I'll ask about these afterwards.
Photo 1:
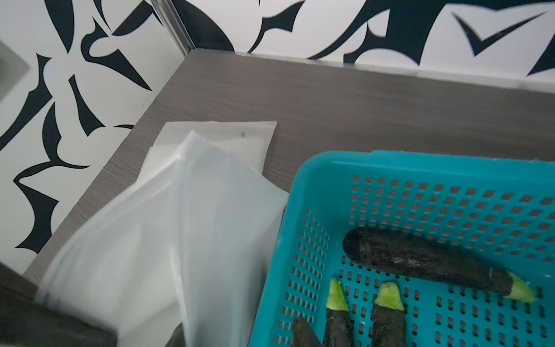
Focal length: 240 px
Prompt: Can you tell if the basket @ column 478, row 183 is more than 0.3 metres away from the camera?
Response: no

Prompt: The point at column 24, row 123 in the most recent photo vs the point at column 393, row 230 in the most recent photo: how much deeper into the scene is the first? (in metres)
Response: 0.136

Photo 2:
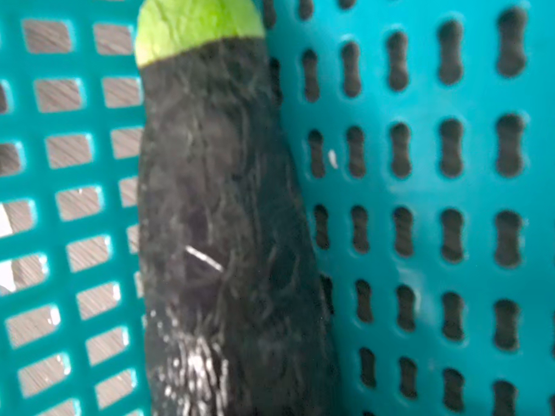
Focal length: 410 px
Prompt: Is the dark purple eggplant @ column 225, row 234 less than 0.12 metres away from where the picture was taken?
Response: yes

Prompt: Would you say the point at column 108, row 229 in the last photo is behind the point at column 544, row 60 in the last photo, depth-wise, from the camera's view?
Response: yes

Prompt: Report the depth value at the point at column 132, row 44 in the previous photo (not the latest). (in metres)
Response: 0.532

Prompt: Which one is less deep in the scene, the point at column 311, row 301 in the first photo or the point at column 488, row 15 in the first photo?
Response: point at column 311, row 301 in the first photo

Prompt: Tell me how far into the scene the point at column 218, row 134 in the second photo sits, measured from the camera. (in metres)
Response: 0.073

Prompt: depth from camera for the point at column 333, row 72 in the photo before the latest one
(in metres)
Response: 0.441

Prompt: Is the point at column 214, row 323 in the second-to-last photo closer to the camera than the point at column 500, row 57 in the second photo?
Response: no

